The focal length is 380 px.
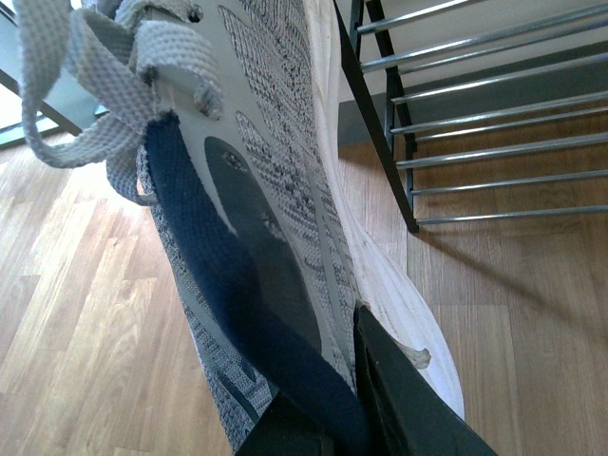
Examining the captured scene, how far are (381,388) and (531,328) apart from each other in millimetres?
553

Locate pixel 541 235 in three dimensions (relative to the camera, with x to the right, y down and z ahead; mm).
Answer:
(362, 3, 571)

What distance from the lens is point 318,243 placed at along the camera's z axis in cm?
9.2

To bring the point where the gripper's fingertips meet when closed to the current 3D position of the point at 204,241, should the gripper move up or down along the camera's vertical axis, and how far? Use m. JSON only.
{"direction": "up", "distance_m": 0.020}

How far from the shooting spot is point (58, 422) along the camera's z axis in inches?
31.85

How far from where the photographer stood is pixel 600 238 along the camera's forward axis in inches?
21.14

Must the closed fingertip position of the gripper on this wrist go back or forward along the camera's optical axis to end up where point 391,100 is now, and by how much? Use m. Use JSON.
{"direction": "forward", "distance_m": 0.418}

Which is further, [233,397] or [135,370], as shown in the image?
[135,370]

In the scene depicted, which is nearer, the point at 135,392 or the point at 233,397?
the point at 233,397

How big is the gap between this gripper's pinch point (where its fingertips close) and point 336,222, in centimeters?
2.4

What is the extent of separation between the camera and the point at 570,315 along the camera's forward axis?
0.51m

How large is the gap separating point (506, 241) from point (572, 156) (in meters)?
0.18

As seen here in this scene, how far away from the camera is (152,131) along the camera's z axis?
0.07 metres

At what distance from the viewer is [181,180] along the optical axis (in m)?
0.06

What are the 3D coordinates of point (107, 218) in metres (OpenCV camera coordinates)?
(-0.607, -0.045, 1.169)

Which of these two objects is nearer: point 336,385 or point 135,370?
point 336,385

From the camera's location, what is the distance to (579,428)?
45.2 cm

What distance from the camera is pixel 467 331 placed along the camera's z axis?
1.799 feet

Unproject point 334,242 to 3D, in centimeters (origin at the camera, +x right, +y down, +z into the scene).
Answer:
(0.8, 0.2, 9.9)

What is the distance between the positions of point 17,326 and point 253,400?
1.31 metres

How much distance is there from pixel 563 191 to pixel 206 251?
678mm

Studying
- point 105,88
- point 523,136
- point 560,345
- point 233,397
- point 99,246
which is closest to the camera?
point 105,88

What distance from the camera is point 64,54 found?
6.6 centimetres

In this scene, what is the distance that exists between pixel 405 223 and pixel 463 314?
18.1cm

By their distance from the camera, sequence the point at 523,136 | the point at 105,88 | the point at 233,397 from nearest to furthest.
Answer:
the point at 105,88 < the point at 233,397 < the point at 523,136

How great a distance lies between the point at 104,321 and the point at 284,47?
3.227 ft

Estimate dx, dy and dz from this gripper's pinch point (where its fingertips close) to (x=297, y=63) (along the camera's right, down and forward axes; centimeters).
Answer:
(-1.1, -7.4, 1.5)
